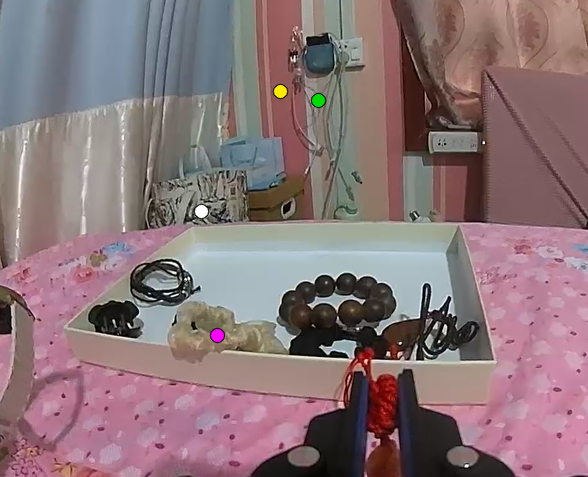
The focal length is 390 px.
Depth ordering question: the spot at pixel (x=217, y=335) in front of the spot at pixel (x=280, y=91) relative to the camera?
yes
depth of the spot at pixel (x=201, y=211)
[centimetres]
about 87.3cm
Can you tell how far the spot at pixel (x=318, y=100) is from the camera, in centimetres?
about 113.5cm
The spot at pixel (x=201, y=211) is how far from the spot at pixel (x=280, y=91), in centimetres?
about 51.0cm
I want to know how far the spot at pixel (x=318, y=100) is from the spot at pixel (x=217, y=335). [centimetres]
about 102.6cm
